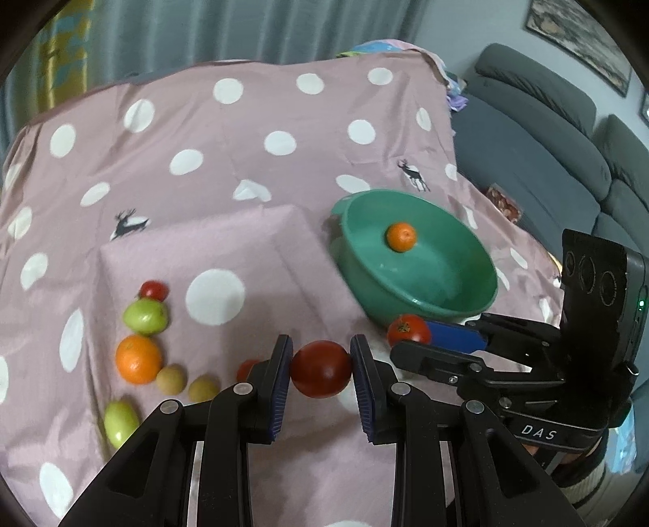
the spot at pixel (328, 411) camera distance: 20.1cm
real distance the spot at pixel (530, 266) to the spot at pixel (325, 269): 60.8cm
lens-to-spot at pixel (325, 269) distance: 27.1cm
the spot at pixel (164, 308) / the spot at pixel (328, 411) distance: 18.7cm
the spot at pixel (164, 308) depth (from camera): 21.6cm
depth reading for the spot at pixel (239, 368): 19.8cm
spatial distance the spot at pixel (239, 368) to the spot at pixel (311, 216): 21.7cm
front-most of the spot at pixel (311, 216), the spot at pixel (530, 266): the spot at pixel (311, 216)
